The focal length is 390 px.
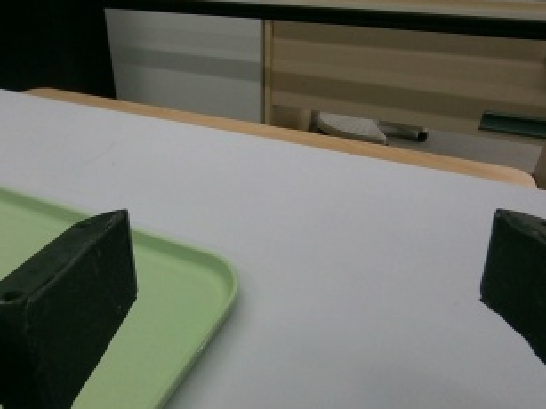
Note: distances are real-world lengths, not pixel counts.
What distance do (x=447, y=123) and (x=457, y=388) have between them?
122.6cm

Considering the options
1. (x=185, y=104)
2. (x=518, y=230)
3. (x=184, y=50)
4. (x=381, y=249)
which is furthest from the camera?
(x=185, y=104)

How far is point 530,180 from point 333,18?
81.9 cm

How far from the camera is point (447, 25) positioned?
0.980 metres

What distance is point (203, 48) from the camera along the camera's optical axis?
4.903 ft

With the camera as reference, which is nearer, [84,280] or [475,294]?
[84,280]

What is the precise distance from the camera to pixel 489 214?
31.9cm

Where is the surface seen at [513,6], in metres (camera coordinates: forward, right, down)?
(0.982, 0.620, -0.513)

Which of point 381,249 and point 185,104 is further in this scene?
point 185,104

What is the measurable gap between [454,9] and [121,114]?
96.1 cm

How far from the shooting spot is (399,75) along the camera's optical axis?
4.042 feet

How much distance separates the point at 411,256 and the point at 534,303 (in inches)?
7.53

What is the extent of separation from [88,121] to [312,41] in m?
0.978

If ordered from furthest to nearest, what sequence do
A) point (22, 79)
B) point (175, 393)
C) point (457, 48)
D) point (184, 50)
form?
point (184, 50) → point (22, 79) → point (457, 48) → point (175, 393)

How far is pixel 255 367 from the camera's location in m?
0.191

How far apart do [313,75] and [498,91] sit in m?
0.581

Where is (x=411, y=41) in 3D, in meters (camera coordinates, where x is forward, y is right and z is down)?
(1.166, 0.423, -0.497)

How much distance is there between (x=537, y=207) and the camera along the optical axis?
0.331 meters

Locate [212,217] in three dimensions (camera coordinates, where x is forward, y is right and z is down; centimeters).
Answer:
(30.6, -4.8, 1.0)

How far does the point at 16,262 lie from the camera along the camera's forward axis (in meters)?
0.249

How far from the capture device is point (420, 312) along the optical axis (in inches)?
8.85

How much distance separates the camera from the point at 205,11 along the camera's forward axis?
3.731 feet

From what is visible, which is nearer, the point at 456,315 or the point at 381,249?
the point at 456,315
